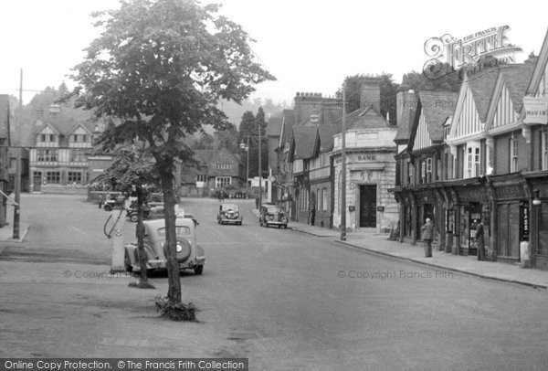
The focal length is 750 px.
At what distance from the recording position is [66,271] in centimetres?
2445

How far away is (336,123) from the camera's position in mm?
70062

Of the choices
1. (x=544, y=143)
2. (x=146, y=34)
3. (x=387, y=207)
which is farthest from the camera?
(x=387, y=207)

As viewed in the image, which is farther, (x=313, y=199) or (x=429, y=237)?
(x=313, y=199)

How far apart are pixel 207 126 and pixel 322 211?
49.2 m

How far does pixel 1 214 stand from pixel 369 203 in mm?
26626

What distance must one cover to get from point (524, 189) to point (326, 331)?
1860 centimetres

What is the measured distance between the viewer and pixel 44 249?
114 feet

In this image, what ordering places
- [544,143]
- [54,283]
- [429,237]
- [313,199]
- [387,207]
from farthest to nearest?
[313,199] > [387,207] > [429,237] > [544,143] > [54,283]

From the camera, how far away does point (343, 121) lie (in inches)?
1833

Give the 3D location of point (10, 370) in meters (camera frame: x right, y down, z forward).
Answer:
(-2.98, 2.09, 8.52)

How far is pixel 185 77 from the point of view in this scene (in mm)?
15258

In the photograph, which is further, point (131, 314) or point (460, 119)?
point (460, 119)

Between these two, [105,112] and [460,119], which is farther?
[460,119]

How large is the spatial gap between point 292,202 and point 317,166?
10.8m

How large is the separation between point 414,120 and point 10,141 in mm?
31783

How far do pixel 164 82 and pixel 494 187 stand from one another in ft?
71.3

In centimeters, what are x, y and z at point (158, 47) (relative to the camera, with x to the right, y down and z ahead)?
(-228, -274, 1488)

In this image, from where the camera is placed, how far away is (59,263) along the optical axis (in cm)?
2805

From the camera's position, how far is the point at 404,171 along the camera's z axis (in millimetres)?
48469

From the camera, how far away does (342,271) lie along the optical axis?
1048 inches

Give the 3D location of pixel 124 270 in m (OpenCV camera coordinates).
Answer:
(-5.12, 2.93, 25.80)

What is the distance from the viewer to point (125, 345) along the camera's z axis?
37.1ft
